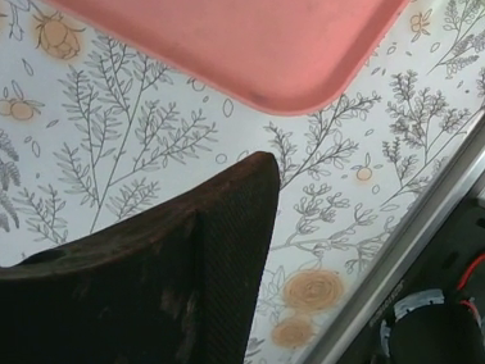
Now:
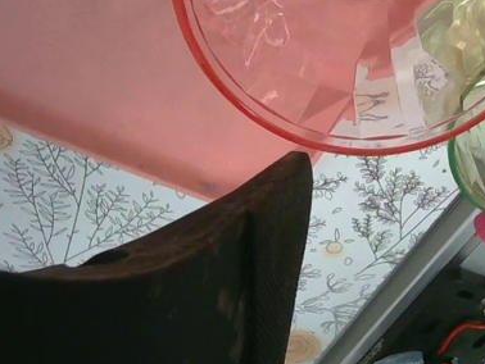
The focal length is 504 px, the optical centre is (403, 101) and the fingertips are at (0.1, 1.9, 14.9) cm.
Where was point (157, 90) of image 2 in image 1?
out of view
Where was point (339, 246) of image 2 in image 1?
[368, 172]
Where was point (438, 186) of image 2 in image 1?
[461, 108]
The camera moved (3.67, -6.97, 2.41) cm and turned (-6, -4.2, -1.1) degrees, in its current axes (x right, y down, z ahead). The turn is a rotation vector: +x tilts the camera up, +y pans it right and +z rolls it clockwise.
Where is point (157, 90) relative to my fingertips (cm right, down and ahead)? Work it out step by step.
Same point in image 1: out of view, so can't triangulate
Depth ≈ 21.1 cm
Right of the camera = (x - centre x) · depth / focal length = (157 - 403) · 21.1 / 504 = -10.3 cm
Down from the camera = (y - centre y) · depth / focal length = (90 - 101) · 21.1 / 504 = -0.5 cm
From the fingertips = (right, down, depth) - fingertips = (-10.3, -0.5, 21.1) - (0.1, 1.9, 14.9) = (-10.4, -2.4, 6.2) cm
Would the fingertips close on that exact spot? no
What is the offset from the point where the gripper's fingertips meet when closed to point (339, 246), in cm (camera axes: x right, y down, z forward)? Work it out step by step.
Same point in image 1: (368, 172)
Lens distortion: small
With the camera's turn undone = (368, 172) rotated by (6, 4.2, 1.1) degrees = (404, 118)
Parallax in y = 118 - 246 = -128 px
Pixels from centre = 118 - 101 = 17 px
Depth = (focal length · move down - pixels from centre · move ahead) / parallax = (504 · (-6.97) - 17 · 2.41) / (-128) = (-3512.88 - 40.97) / (-128) = -3553.85 / (-128) = 27.8 cm
Right of the camera = (x - centre x) · depth / focal length = (339 - 403) · 27.8 / 504 = -3.5 cm
Down from the camera = (y - centre y) · depth / focal length = (246 - 101) · 27.8 / 504 = 8.0 cm
From the fingertips = (right, down, depth) - fingertips = (-3.5, 8.0, 27.8) - (0.1, 1.9, 14.9) = (-3.6, 6.1, 12.9) cm
Would the fingertips close on that exact spot? no
